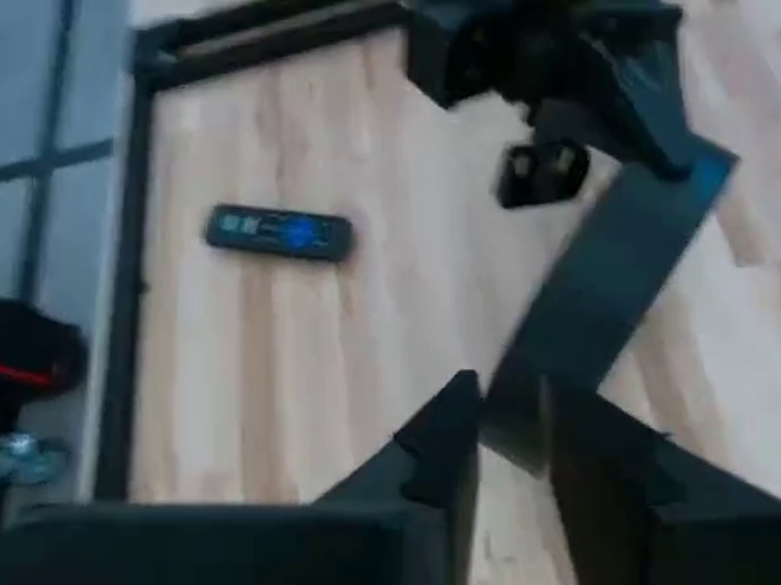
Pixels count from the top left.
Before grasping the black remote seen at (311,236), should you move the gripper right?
no
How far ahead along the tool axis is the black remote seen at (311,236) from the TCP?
0.360 m
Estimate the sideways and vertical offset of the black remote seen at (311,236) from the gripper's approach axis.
left: 0.143 m, then down: 0.047 m
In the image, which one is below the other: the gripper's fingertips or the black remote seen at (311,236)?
the gripper's fingertips
